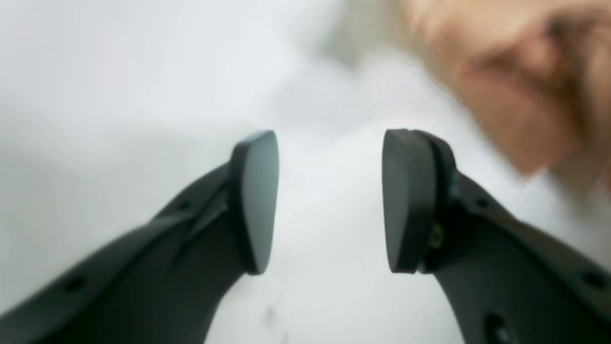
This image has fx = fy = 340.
Operator: how far away is point [230, 338] from the camera in this shot
Use m. Format: JSON
Robot: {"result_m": 0.209}
Operator: Judging from the image, how far is point [484, 15] from point [305, 320] (m)? Format: JSON
Robot: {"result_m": 0.210}
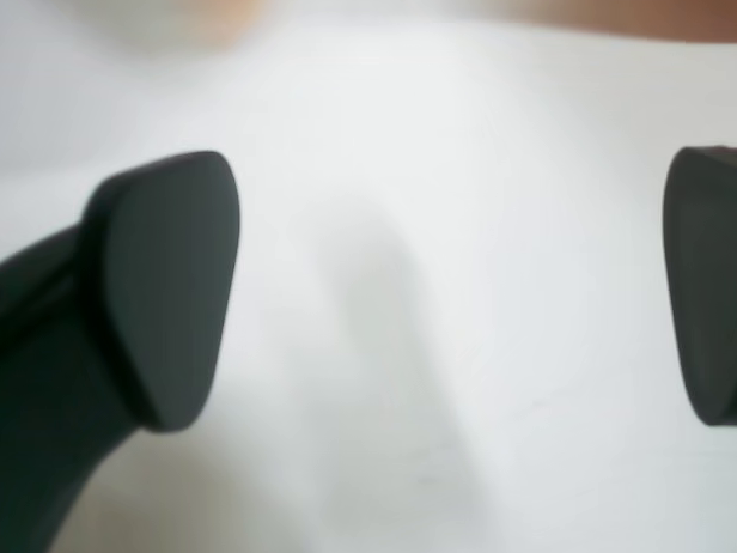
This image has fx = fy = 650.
Operator: how far away is point [533, 335] from the camera in this shot
Use m. Format: JSON
Robot: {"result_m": 0.250}
Operator: Judging from the image, how far is point [442, 347] from point [445, 150] (m)? Format: JSON
Robot: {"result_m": 0.100}
